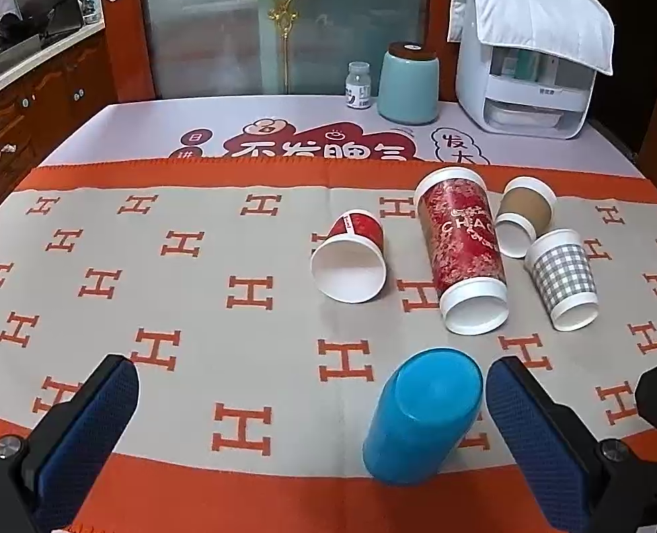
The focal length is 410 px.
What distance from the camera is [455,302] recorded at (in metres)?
0.326

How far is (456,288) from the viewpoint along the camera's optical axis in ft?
1.082

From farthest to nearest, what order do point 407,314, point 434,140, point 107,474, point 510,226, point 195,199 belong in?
point 434,140 > point 195,199 > point 510,226 > point 407,314 > point 107,474

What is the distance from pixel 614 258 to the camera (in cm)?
43.4

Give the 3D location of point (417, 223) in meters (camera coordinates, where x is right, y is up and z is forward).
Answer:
(0.105, 0.049, 0.475)

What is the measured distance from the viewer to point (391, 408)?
0.704 ft

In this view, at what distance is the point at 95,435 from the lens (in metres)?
0.084

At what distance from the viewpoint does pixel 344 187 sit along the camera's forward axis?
1.717 ft

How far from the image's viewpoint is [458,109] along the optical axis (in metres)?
0.744

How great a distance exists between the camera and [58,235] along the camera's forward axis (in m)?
0.443

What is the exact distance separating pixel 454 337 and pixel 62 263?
0.426 m

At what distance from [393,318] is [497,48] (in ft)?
1.603

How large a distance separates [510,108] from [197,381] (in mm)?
644

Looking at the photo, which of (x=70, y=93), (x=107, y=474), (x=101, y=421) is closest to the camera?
(x=101, y=421)

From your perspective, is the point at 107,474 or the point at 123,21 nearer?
the point at 107,474

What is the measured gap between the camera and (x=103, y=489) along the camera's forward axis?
23.9cm

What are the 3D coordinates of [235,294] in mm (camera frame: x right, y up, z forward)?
(-88, -27, 388)

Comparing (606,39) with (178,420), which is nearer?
(178,420)

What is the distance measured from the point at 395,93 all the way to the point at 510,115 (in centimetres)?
20.9

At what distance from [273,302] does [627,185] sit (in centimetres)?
62.3

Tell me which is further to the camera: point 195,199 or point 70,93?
point 70,93

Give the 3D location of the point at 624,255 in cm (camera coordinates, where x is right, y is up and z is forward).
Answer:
(38.6, 0.8, 43.9)

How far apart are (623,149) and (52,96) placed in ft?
10.568
